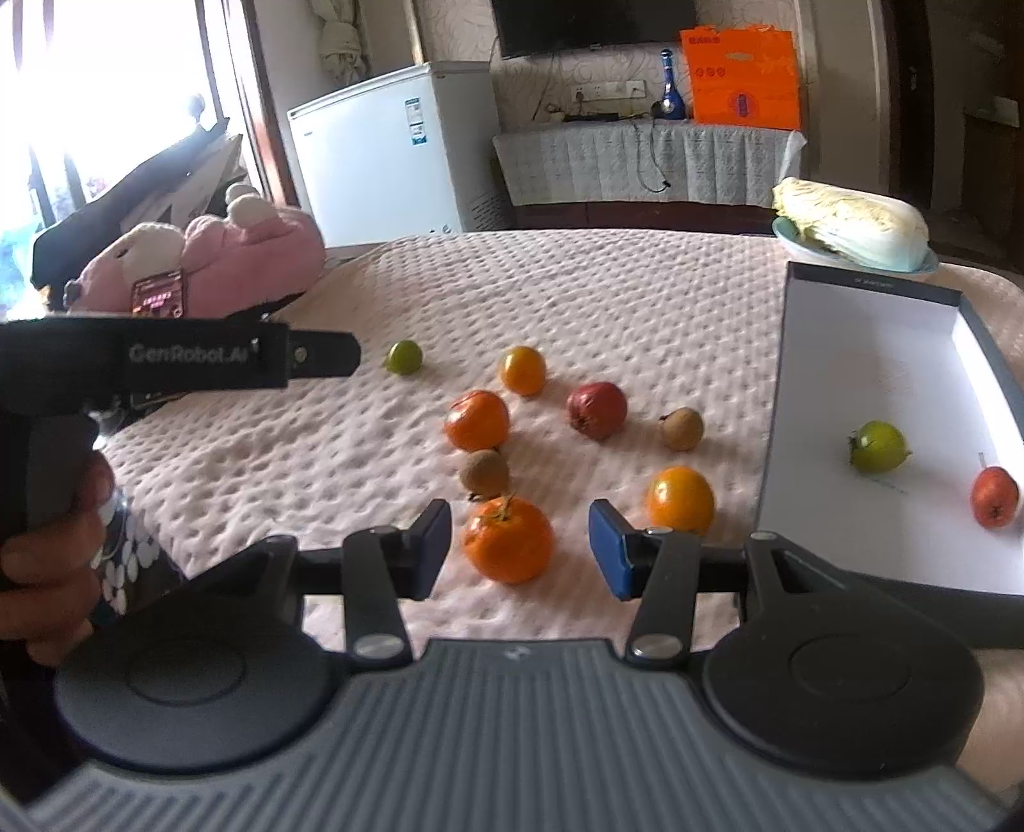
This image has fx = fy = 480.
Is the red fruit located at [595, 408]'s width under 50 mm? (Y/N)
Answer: Y
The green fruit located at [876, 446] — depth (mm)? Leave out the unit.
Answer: 194
